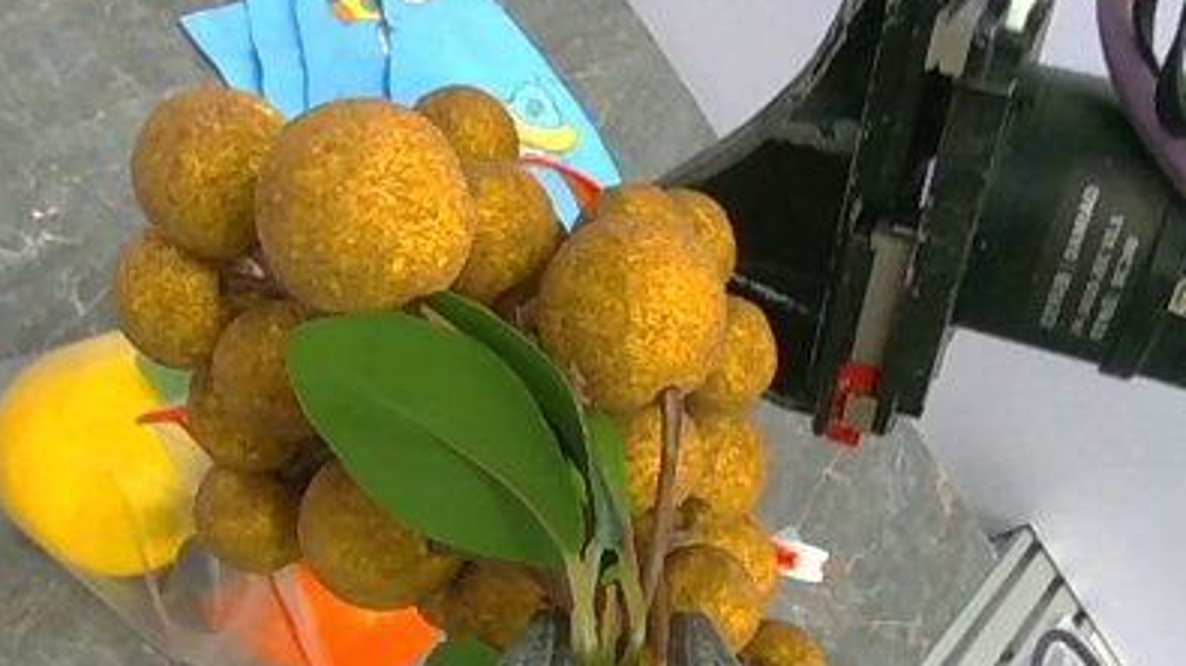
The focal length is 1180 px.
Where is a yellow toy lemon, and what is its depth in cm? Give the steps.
Pixel: (85, 472)
Edge pixels: (46, 355), (117, 575)
Size in the image = sqrt((117 - 46)^2 + (575 - 355)^2) = 231 px
Physical size ≈ 7.6 cm
Depth = focal length * physical size / size in the image = 1180 * 7.6 / 231 = 38.8 cm
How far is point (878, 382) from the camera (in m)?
0.244
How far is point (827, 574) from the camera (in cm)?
68.3
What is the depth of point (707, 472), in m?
0.178
